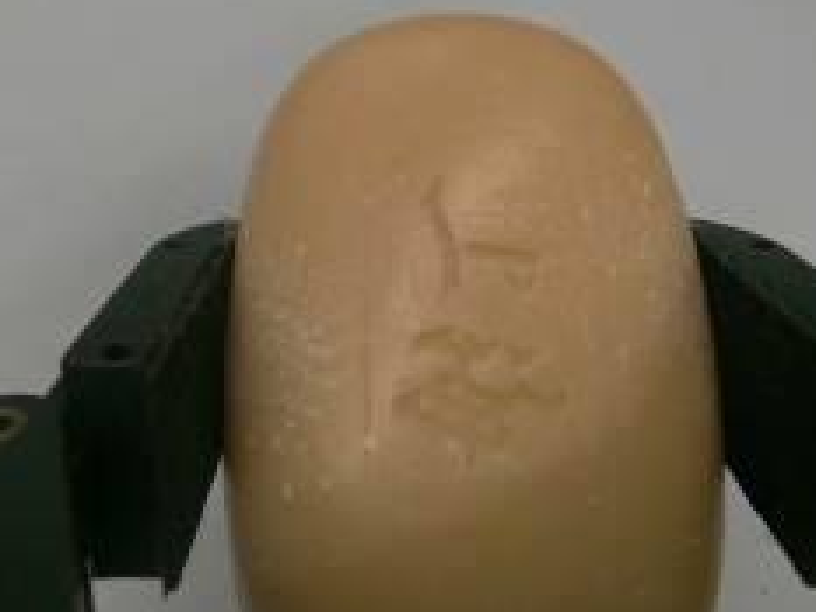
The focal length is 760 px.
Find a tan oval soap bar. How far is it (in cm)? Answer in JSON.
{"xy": [474, 424], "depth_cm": 7.1}
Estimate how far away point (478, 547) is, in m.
0.068
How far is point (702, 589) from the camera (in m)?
0.075
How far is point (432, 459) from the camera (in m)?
0.070
